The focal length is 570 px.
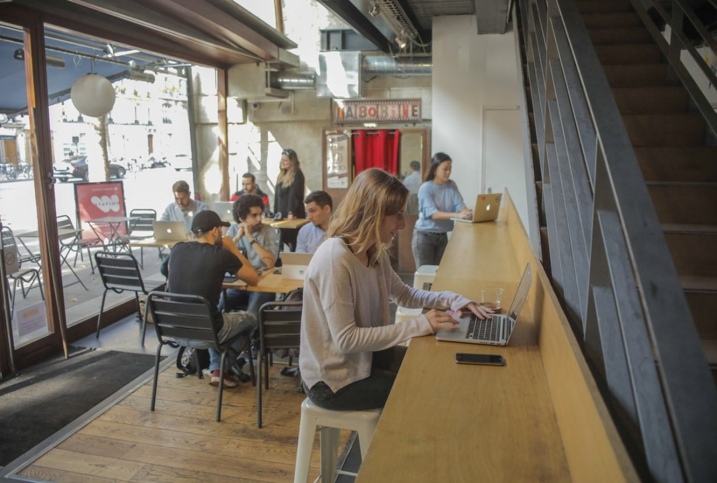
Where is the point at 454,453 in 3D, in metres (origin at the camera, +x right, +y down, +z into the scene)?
(0.24, 0.53, 1.42)

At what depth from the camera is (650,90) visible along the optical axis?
308 cm

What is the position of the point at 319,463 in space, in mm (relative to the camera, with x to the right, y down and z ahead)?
(-226, 1280, 3270)

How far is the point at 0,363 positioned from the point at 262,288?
7.18ft

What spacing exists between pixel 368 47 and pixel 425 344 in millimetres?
6797

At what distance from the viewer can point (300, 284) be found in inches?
160

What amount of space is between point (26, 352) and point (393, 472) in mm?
4285

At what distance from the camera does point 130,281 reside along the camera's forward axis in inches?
198

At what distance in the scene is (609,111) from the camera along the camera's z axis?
140cm

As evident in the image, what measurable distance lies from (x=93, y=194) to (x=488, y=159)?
4.76m

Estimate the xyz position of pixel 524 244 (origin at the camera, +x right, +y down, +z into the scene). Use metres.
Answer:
(0.90, 0.02, 3.08)

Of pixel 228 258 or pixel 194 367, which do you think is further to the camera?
pixel 194 367

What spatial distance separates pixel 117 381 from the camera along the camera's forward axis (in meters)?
4.36

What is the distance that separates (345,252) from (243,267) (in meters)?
2.03

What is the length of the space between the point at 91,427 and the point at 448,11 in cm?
588

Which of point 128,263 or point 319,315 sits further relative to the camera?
point 128,263

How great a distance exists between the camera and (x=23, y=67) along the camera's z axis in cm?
460

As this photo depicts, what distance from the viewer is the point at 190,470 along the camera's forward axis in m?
3.13

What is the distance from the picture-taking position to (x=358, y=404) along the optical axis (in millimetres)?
2139

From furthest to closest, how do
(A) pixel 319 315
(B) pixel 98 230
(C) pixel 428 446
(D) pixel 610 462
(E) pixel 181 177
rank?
(E) pixel 181 177
(B) pixel 98 230
(A) pixel 319 315
(C) pixel 428 446
(D) pixel 610 462

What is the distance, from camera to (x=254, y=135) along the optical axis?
8.75 meters

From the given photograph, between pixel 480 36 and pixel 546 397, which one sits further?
pixel 480 36

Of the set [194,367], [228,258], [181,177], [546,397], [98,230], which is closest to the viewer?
[546,397]
